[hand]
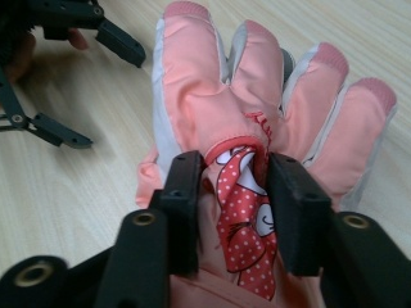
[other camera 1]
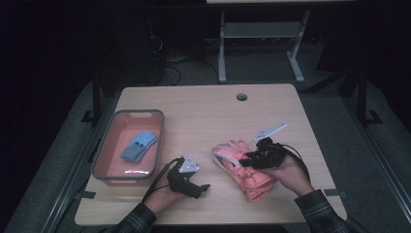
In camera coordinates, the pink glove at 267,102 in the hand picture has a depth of 4.7 inches.
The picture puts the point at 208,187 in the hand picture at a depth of 3.7 inches.
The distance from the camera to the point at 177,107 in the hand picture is 4.6 inches.
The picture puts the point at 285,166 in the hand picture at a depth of 3.6 inches.
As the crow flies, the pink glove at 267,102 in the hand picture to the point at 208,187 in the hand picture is 1.9 inches.
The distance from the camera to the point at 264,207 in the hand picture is 3.7 inches.
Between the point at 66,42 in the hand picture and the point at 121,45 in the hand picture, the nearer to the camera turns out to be the point at 121,45 in the hand picture.
